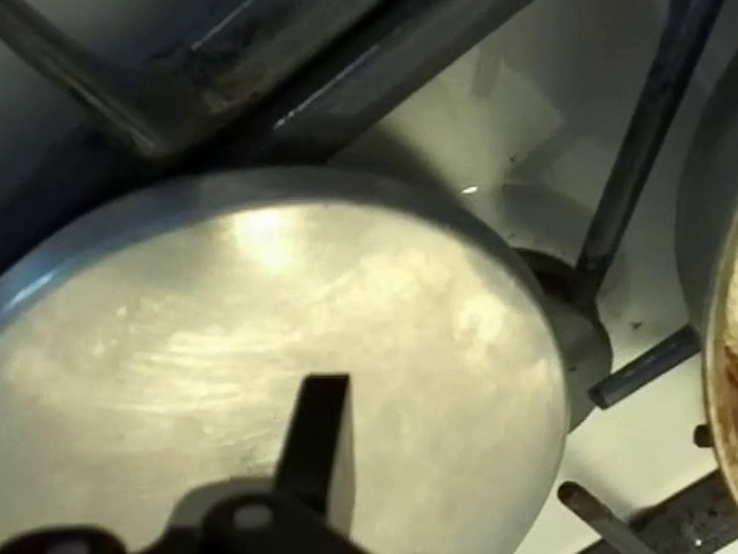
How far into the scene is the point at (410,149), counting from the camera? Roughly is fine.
It's about 26 centimetres away.
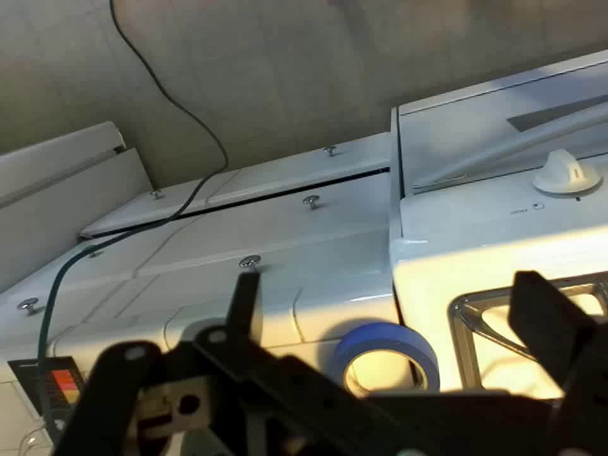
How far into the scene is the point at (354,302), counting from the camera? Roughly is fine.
It's about 46 centimetres away.
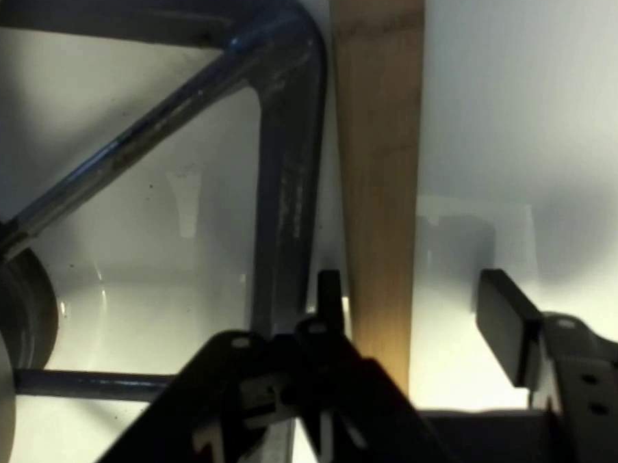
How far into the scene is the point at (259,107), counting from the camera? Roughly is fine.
It's about 17 centimetres away.
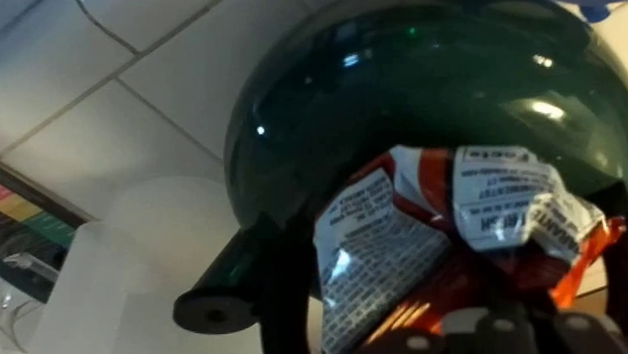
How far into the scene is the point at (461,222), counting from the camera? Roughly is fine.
It's about 15 centimetres away.
